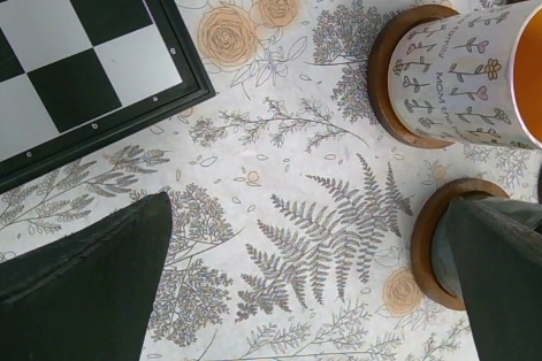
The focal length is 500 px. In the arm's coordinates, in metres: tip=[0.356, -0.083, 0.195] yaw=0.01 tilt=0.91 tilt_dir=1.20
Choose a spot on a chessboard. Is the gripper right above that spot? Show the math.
Chessboard: at (12, 53)
Where the gripper would land: (189, 167)
Offset right in the image ≈ -0.094 m
Offset up in the image ≈ 0.062 m
Image right, in the arm's axes = (cos(yaw), sin(yaw)) = (cos(0.01), sin(0.01)) = (1.000, 0.010)
Image up, in the arm's axes = (-sin(yaw), cos(yaw)) = (-0.010, 1.000)
Move = offset right * image right + offset up * image up = -0.094 * (1.000, 0.010) + 0.062 * (-0.010, 1.000) = (-0.095, 0.061) m
Goal = tip + move = (0.356, -0.083) + (-0.095, 0.061) = (0.261, -0.022) m
Length of the move = sqrt((-0.095)^2 + 0.061^2) = 0.113 m
Lined up (within 0.02 m)? 0.113 >= 0.02, so no
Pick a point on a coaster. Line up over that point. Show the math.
Coaster: at (466, 185)
Where the gripper would land: (189, 167)
Offset right in the image ≈ 0.222 m
Offset up in the image ≈ -0.021 m
Image right, in the arm's axes = (cos(yaw), sin(yaw)) = (cos(0.01), sin(0.01)) = (1.000, 0.010)
Image up, in the arm's axes = (-sin(yaw), cos(yaw)) = (-0.010, 1.000)
Move = offset right * image right + offset up * image up = 0.222 * (1.000, 0.010) + (-0.021) * (-0.010, 1.000) = (0.222, -0.019) m
Goal = tip + move = (0.356, -0.083) + (0.222, -0.019) = (0.578, -0.102) m
Length of the move = sqrt(0.222^2 + (-0.019)^2) = 0.223 m
Lined up already (within 0.02 m)? 0.223 >= 0.02, so no
